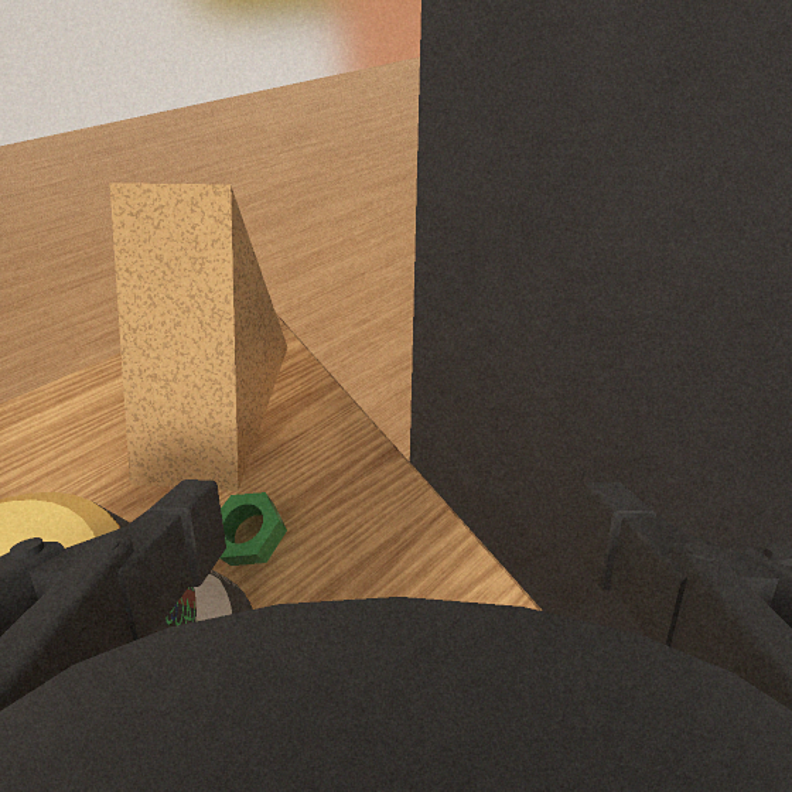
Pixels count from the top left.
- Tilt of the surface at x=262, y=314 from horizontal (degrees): 90 degrees
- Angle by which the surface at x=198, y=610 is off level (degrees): 90 degrees
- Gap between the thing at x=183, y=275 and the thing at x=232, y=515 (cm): 1 cm
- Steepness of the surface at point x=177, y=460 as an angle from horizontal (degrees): 45 degrees
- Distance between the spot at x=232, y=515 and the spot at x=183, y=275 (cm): 13 cm
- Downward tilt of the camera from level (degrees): 53 degrees
